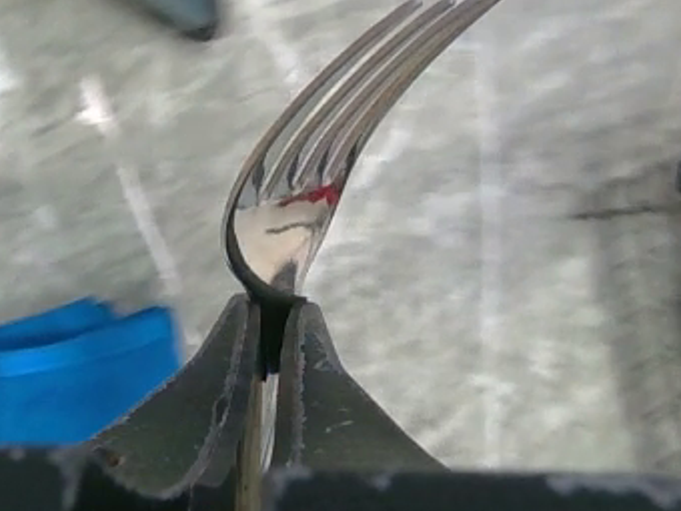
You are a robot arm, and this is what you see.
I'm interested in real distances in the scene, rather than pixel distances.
distance from pixel column 61, row 153 to pixel column 161, row 259 is roughly 6.1 cm
In the depth comparison of pixel column 665, row 255 and pixel column 161, row 259, the closer one is pixel column 161, row 259.
Straight-line distance, pixel column 665, row 255 to pixel column 429, row 251: 18.7 cm.
In this image, the depth of pixel column 81, row 363 is roughly 28.3 cm.
The segment joining pixel column 531, row 135 and pixel column 283, row 393 has a length of 37.6 cm.
The distance between the camera and pixel column 531, row 135 comes out to 44.5 cm.
Seen from the camera, pixel column 429, row 251 lies at a depth of 40.9 cm.
